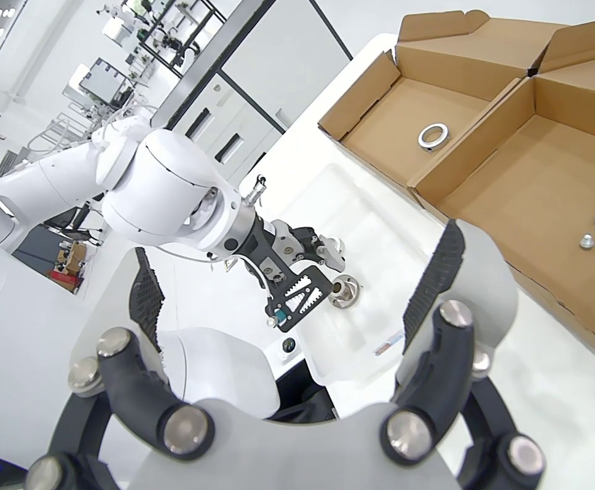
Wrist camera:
| Euclidean distance the spot at pixel (56, 16) to the spot at pixel (75, 22) (centimetres) | 29.2 |
| closer to camera (the spot at pixel (75, 22) vs the spot at pixel (591, 342)) | spot at pixel (591, 342) |
| greater camera distance (the spot at pixel (12, 85), the spot at pixel (308, 69)) | spot at pixel (12, 85) |
| sensor-to-spot at pixel (568, 352) distance (centimetres) | 28.1 |
| the spot at pixel (12, 85) / the spot at pixel (549, 407) distance (centimetres) | 739.1 |
| shallower of the spot at pixel (56, 16) and the spot at pixel (549, 407) | spot at pixel (549, 407) |
| Euclidean the spot at pixel (308, 69)–the spot at pixel (591, 342) (centimetres) | 105.5 |
